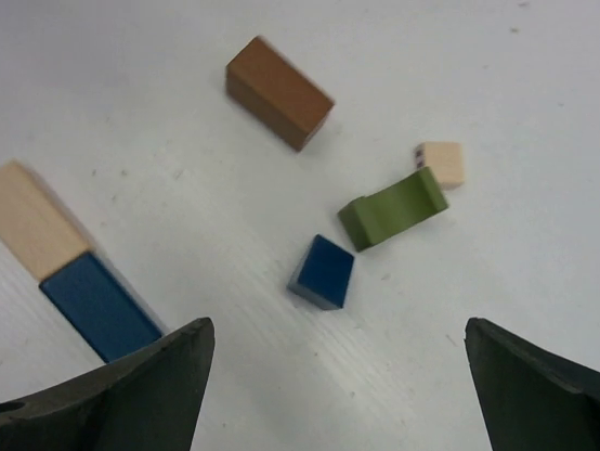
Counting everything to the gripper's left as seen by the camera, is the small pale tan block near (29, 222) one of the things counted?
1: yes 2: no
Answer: 1
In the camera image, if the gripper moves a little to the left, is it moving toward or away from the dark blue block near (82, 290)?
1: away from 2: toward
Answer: 2
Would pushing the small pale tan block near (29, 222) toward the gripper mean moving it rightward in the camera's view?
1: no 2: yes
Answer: 2
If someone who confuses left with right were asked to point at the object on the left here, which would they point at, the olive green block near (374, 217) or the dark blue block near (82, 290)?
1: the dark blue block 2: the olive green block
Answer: 2
